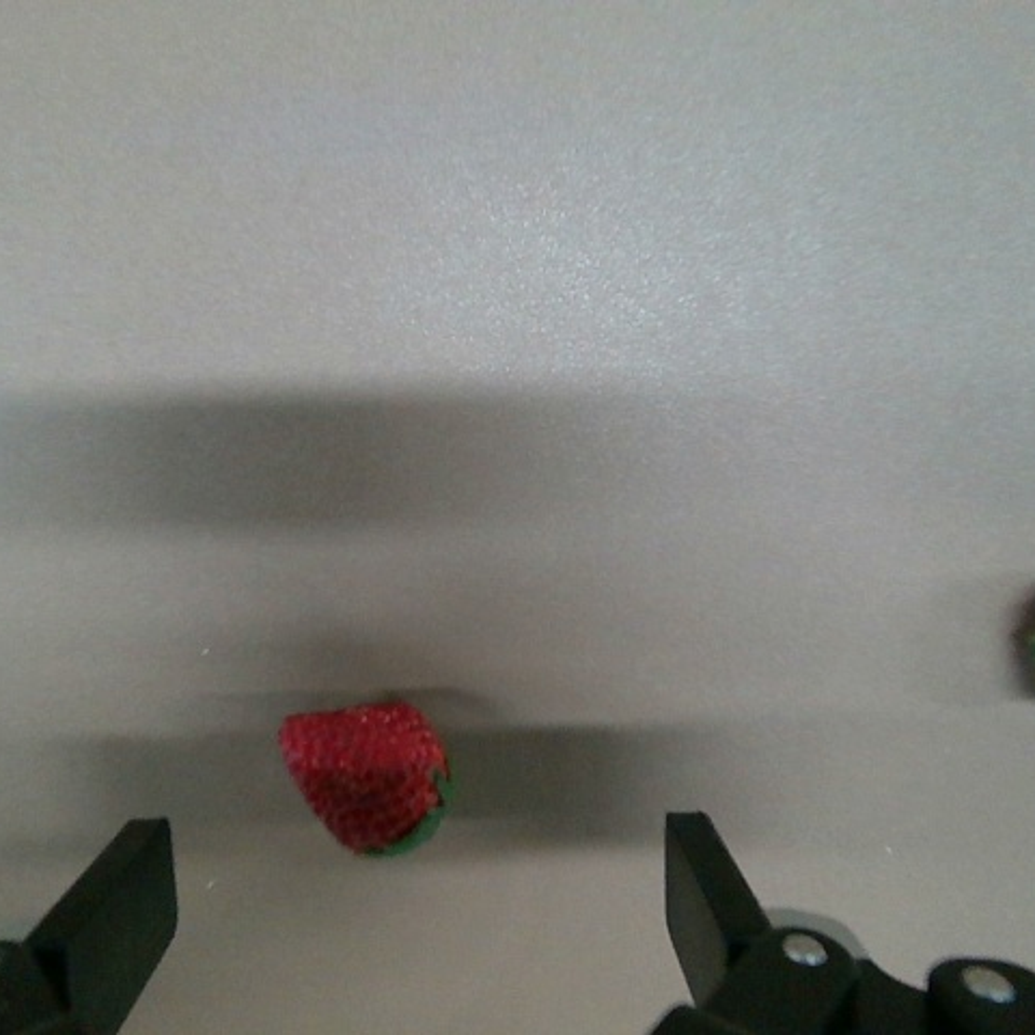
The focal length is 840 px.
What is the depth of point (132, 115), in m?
0.168
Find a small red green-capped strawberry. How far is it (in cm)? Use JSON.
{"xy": [369, 766], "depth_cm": 17.7}
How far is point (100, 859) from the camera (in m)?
0.130
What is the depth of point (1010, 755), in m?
0.196
